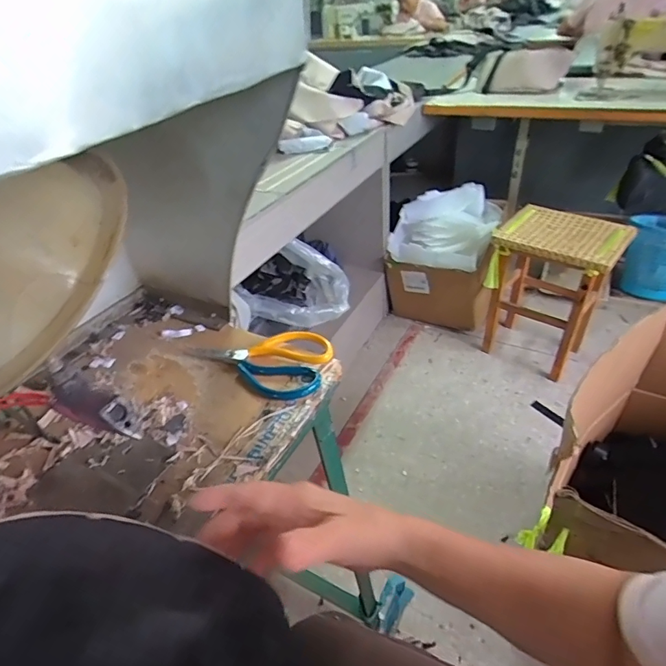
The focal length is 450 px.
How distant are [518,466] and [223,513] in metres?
1.20

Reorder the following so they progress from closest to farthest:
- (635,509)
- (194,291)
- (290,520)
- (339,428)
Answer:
(290,520) < (194,291) < (635,509) < (339,428)

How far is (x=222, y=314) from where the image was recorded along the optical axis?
641mm

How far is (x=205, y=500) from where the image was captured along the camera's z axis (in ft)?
1.04

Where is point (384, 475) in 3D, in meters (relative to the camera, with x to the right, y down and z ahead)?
(0.153, 0.422, 1.343)

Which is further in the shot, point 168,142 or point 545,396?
point 545,396

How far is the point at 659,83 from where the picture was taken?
161.4 cm

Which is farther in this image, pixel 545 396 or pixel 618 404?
pixel 545 396

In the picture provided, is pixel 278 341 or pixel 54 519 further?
pixel 278 341

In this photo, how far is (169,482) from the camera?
0.43 metres

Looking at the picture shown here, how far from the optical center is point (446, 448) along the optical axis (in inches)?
55.16

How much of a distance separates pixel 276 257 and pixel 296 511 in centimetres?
109.2

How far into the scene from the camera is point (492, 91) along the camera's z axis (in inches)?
67.73

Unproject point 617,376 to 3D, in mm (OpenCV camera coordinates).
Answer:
(634, 98, 1010)

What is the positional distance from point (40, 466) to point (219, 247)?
0.31m

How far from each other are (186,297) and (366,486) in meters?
0.87

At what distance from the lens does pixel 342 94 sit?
1390 mm

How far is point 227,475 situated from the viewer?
43.3cm

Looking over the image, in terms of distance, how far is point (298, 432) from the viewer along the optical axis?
18.81 inches

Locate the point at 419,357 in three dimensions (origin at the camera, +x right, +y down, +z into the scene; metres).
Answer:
(0.333, 0.093, 1.742)

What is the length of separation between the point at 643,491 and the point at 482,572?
30.07 inches

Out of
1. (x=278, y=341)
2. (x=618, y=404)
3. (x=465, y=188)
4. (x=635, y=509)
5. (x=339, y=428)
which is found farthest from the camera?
(x=465, y=188)

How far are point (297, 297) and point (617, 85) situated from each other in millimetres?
1413
